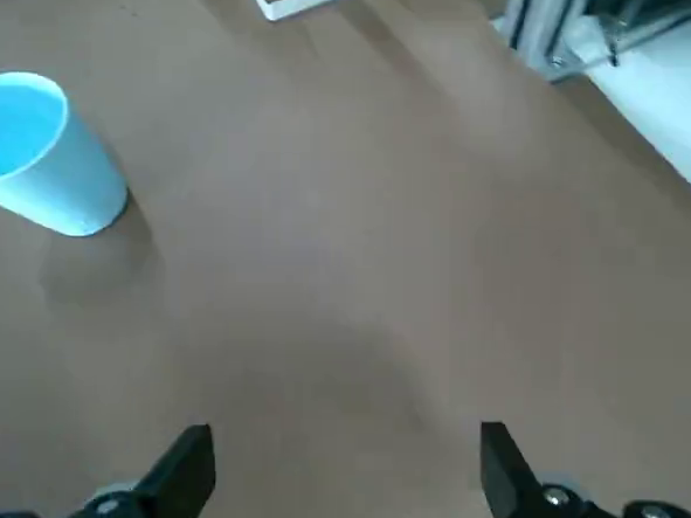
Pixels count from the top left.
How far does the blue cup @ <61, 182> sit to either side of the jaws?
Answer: left: 0.181 m
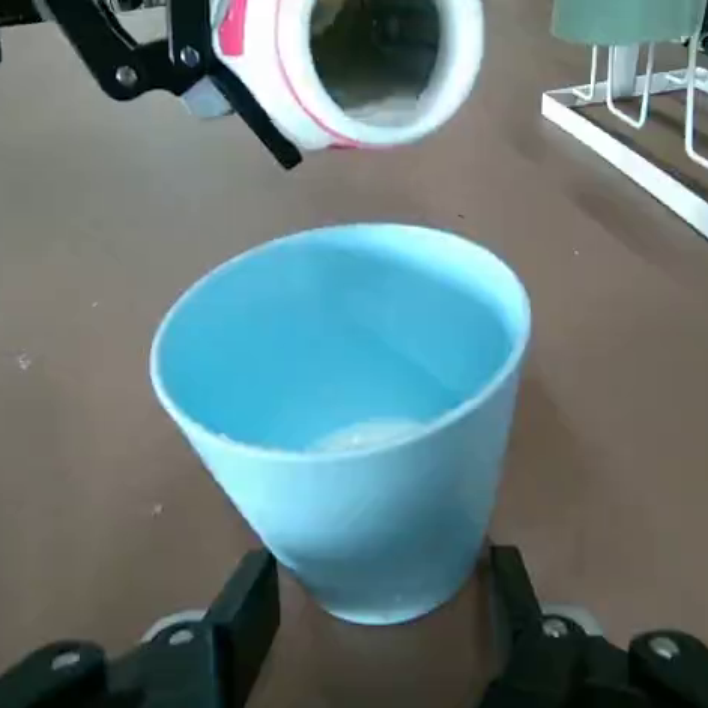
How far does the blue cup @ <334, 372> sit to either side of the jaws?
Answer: left: 0.015 m
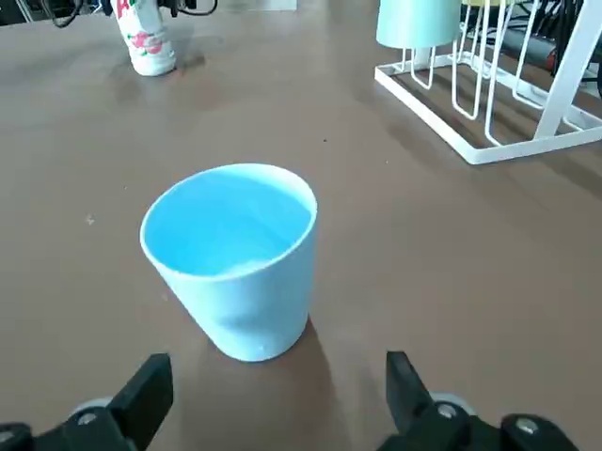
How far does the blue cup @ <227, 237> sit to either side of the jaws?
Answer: left: 0.033 m
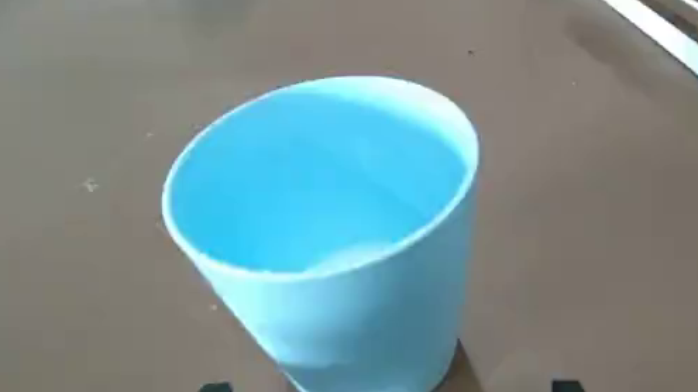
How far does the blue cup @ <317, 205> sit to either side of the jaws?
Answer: left: 0.027 m
